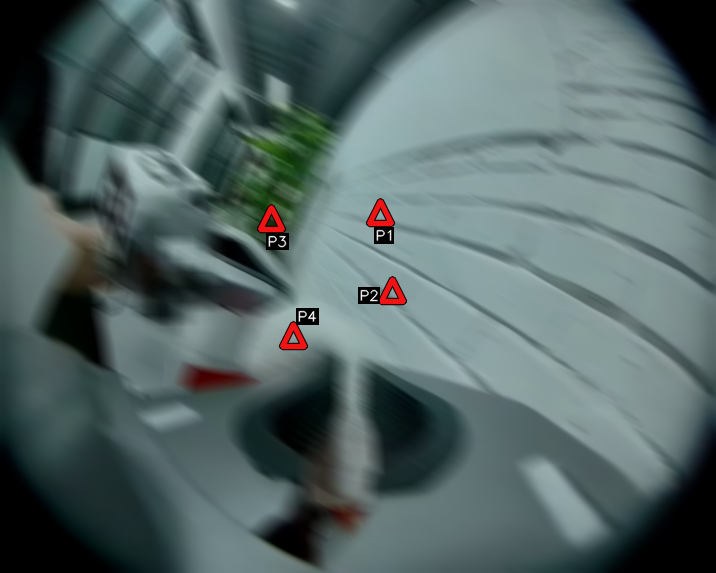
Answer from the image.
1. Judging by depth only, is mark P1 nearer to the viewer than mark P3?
yes
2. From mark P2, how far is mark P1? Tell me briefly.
Around 22.4cm, point to point.
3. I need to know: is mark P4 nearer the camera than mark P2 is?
yes
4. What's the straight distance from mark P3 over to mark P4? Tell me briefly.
They're about 138.1cm apart.
